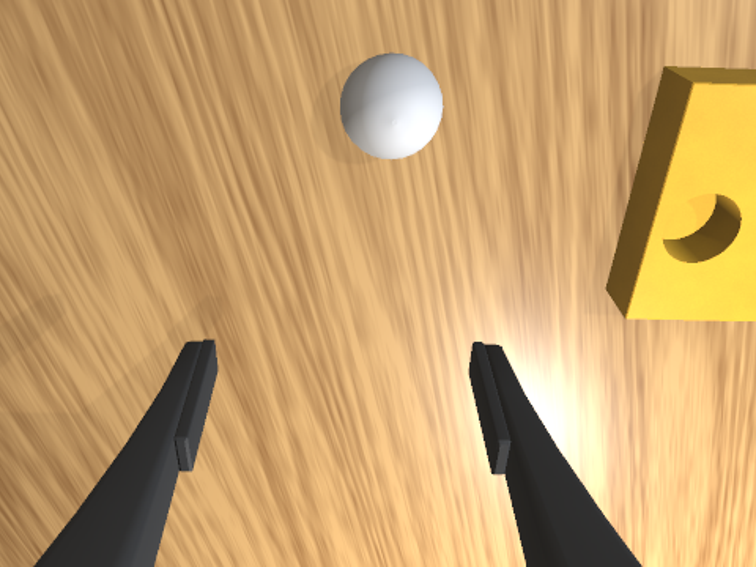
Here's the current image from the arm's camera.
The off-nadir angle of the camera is 31°.
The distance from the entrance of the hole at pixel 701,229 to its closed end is 0.02 metres.
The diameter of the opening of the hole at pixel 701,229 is 0.03 metres.
